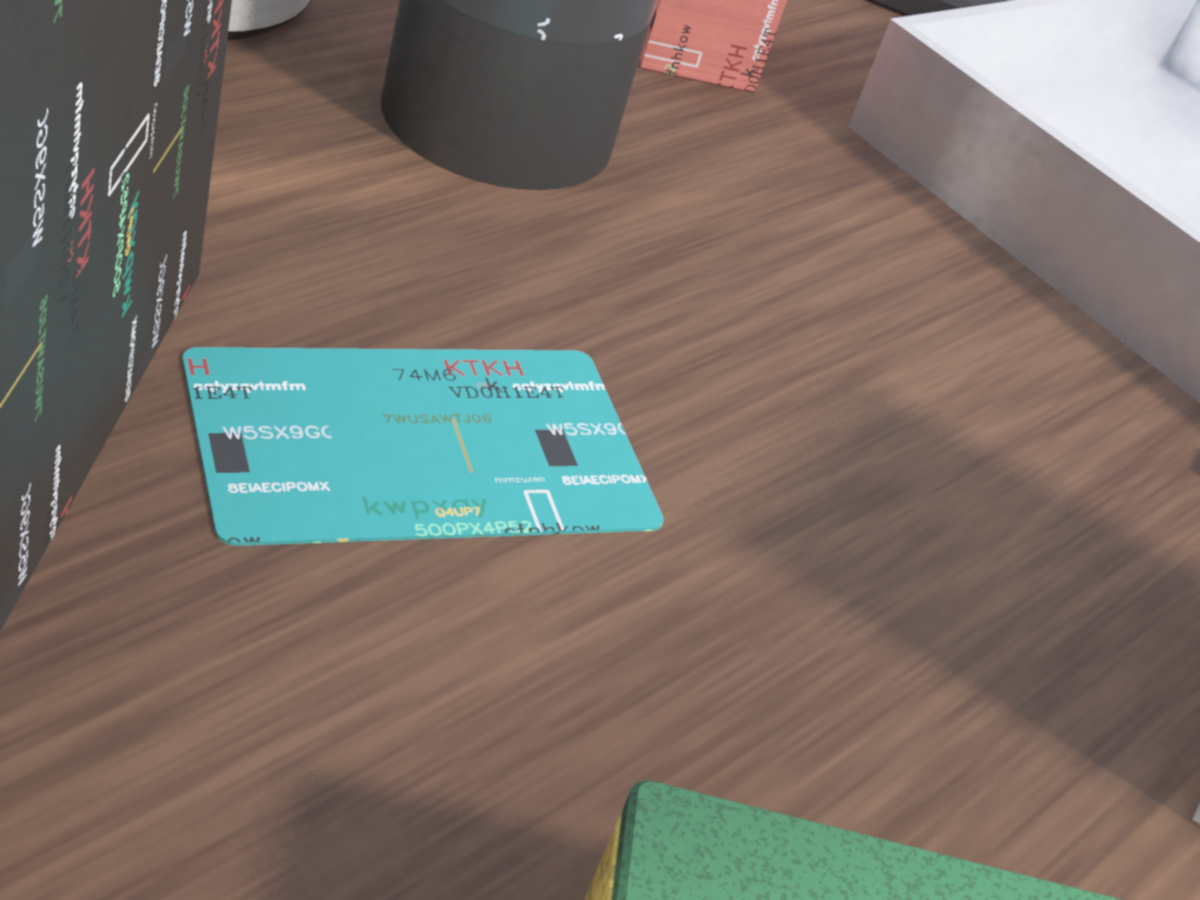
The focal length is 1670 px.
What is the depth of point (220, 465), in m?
0.306
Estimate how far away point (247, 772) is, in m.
0.258
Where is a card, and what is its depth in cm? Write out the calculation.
Location: (410, 445)
Endpoints: (199, 447), (624, 431)
Apparent size = sqrt((624 - 199)**2 + (447 - 431)**2) = 425 px
Actual size ~ 8.6 cm
Depth = focal length * actual size / apparent size = 1670 * 8.6 / 425 = 33.8 cm
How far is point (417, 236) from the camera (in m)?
0.378
